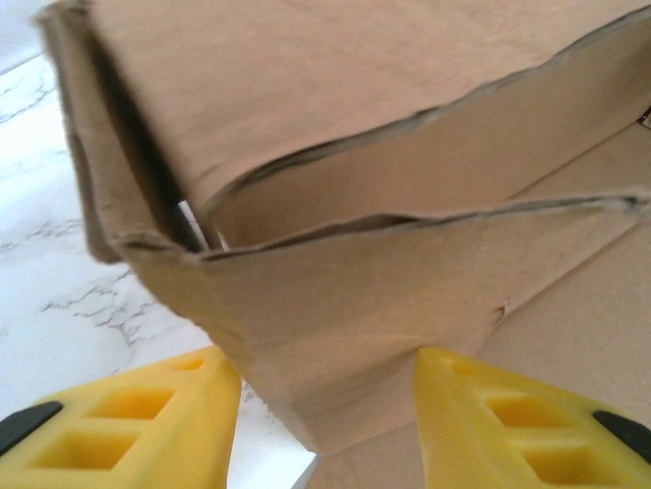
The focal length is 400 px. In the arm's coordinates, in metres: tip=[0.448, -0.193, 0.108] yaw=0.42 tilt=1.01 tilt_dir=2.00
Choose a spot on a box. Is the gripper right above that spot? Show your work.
Box: pixel (356, 306)
Where the gripper would land: (328, 367)
Error right in the picture ≈ 0.004 m
Error up in the picture ≈ 0.002 m
Picture right, in the arm's axes = (cos(yaw), sin(yaw)) = (cos(0.42), sin(0.42)) = (0.913, 0.408)
Picture up, in the arm's axes = (-sin(yaw), cos(yaw)) = (-0.408, 0.913)
Move = error right × picture right + error up × picture up = 0.004 × (0.913, 0.408) + 0.002 × (-0.408, 0.913) = (0.003, 0.003) m
New position = tip + move = (0.448, -0.193) + (0.003, 0.003) = (0.451, -0.190) m
Distance to move = √(0.003² + 0.003²) = 0.004 m
Lined up (within 0.02 m)? 0.004 < 0.02, so yes
